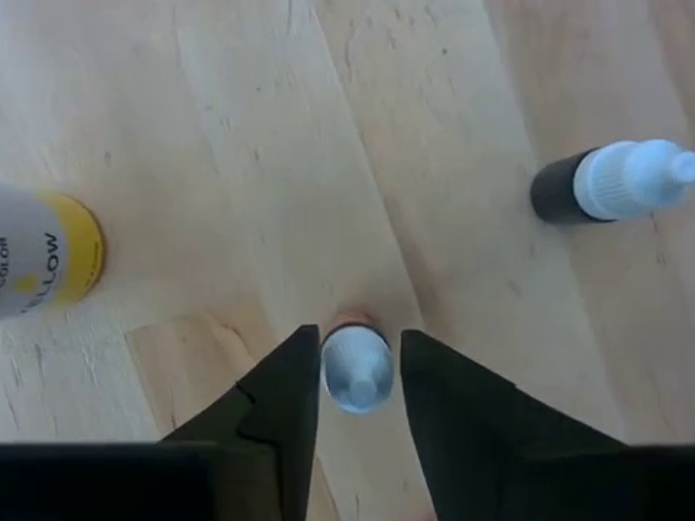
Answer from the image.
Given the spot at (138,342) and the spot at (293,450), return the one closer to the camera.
spot at (293,450)
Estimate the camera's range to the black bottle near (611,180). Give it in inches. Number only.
4.2
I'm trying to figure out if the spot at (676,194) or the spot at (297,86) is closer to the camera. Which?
spot at (676,194)
